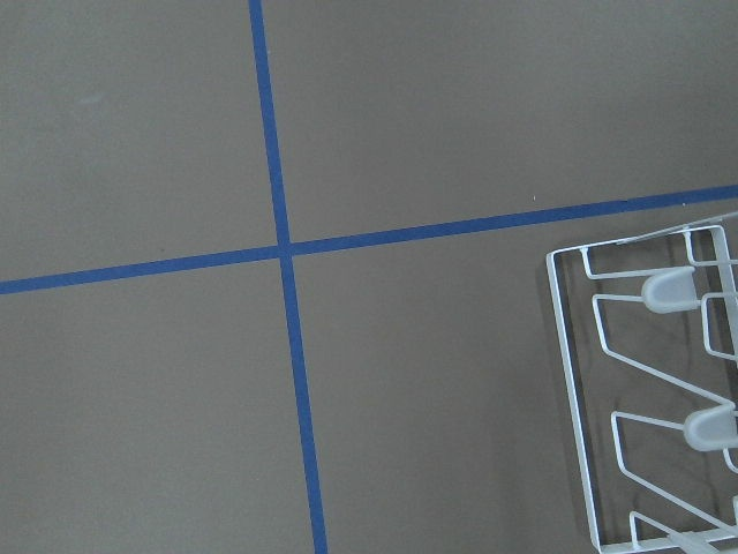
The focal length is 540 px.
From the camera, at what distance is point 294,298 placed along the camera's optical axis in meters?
0.419

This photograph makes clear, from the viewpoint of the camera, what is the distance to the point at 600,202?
41.5 centimetres

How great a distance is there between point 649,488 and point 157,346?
394 mm

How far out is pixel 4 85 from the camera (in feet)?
1.426

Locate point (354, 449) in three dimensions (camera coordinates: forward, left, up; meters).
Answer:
(0.412, 0.011, -0.131)

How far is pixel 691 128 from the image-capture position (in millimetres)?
416

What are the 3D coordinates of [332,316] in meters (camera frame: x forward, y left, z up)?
(0.418, 0.028, -0.029)

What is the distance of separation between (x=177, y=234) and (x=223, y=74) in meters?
0.134

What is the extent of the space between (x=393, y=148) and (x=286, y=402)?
0.216m

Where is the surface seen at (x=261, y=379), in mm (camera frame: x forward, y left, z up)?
(417, 84, -78)

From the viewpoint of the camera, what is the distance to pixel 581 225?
1.362ft

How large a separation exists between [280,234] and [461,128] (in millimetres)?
165

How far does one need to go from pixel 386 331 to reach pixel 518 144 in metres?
0.179

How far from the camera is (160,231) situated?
425 millimetres

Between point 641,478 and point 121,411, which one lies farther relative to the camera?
point 121,411

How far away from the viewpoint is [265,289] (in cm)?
42.0

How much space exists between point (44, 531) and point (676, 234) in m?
0.544

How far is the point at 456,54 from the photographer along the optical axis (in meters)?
0.424

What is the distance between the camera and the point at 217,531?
0.413 metres
